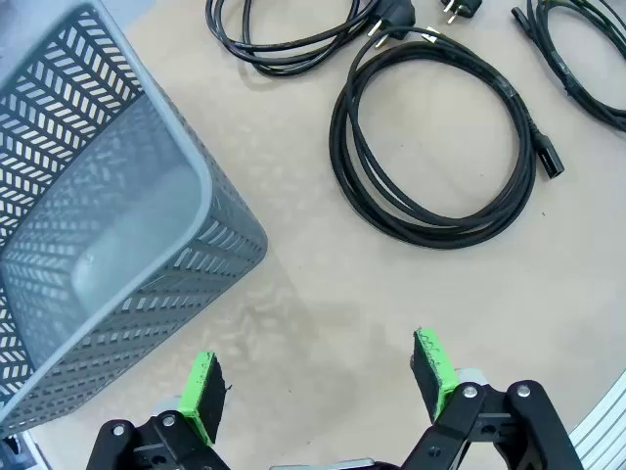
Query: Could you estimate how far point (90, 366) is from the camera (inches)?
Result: Roughly 7.0 in
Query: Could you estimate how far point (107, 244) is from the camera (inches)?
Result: Roughly 10.8 in
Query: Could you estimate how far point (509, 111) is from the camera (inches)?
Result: Roughly 9.7 in
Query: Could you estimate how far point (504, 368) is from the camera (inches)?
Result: Roughly 8.7 in
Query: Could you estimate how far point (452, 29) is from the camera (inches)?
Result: Roughly 10.4 in
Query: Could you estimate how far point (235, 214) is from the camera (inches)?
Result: Roughly 6.9 in
